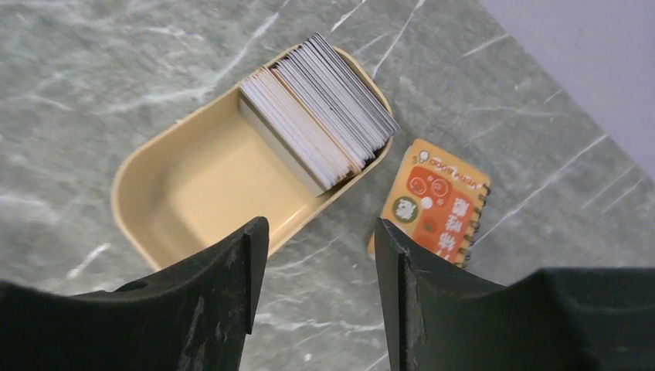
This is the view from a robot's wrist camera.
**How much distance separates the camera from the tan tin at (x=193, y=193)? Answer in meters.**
0.245 m

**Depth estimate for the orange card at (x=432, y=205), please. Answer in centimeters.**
28.0 cm

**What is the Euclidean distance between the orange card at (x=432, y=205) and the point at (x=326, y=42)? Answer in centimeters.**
15.3 cm

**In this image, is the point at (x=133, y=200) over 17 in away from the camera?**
no

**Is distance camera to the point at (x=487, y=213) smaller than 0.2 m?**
no

